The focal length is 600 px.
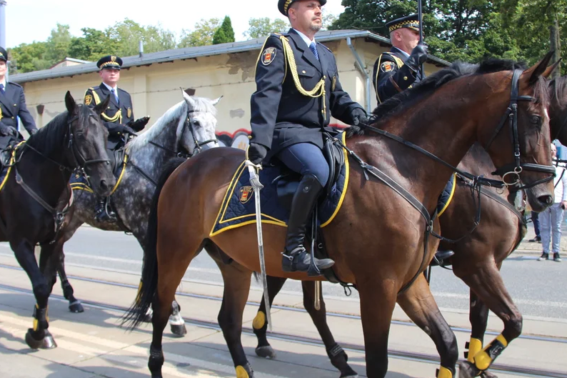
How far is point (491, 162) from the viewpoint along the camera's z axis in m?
5.04

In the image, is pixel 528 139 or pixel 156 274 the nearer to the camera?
pixel 528 139

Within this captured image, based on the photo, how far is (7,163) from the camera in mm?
6690

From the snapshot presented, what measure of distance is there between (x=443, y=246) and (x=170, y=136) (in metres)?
3.97

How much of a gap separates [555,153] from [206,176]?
2643 mm

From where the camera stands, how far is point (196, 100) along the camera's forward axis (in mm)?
7272

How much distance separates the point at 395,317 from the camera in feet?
22.4

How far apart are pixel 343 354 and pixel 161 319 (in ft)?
5.17

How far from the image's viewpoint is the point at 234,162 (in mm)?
4830

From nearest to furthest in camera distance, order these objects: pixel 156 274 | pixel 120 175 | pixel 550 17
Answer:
pixel 156 274 < pixel 120 175 < pixel 550 17

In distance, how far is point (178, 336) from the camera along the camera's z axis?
651cm

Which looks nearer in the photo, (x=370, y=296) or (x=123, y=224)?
(x=370, y=296)

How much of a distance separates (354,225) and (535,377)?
239 cm

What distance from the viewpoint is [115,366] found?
5.58 m

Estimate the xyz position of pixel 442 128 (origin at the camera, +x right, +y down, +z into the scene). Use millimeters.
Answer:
(1023, -391, 3827)

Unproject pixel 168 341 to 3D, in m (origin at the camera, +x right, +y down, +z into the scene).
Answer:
(-1.22, 1.62, 6.35)

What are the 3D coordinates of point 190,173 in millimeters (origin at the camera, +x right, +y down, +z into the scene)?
(-787, -132, 5049)

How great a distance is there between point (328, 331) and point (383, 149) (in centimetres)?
196

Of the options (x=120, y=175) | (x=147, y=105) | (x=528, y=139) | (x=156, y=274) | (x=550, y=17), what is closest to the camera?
(x=528, y=139)

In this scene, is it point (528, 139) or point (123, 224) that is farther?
point (123, 224)

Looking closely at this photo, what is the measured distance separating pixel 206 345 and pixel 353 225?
3.05 meters

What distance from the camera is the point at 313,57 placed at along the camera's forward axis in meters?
4.18

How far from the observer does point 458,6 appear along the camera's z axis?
39.0 meters
